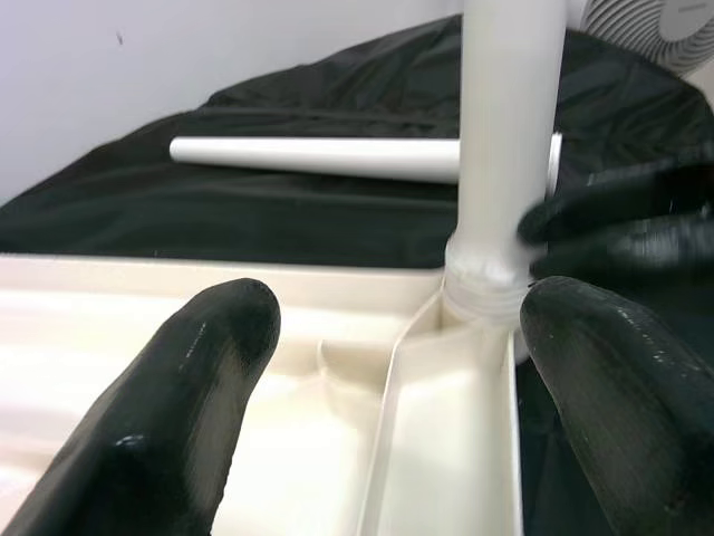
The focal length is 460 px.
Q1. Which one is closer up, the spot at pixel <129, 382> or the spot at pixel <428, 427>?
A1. spot at pixel <129, 382>

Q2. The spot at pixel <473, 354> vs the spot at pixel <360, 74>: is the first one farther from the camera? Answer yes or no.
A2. No.

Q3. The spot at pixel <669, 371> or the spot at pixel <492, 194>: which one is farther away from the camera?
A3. spot at pixel <492, 194>

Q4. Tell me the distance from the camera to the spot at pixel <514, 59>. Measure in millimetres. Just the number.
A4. 166

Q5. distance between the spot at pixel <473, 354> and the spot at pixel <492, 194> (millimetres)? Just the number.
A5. 84

